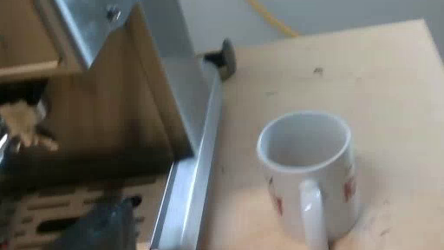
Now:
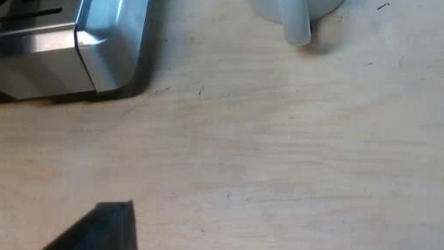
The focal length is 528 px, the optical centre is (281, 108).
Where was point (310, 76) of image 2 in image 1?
out of view
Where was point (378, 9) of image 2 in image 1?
[381, 234]
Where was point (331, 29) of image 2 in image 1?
out of view
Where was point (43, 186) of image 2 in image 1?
out of view
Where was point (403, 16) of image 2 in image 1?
[400, 241]
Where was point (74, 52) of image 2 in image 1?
out of view
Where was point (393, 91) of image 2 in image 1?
out of view
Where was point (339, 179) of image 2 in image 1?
out of view
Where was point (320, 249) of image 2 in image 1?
out of view
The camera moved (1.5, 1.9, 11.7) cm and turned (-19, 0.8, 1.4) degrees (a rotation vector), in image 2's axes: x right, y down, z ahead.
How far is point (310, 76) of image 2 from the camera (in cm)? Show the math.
Match in image 1: out of view, so can't triangulate
Depth ≈ 35.0 cm
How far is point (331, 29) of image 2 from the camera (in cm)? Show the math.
Match in image 1: out of view, so can't triangulate
Depth ≈ 37.0 cm
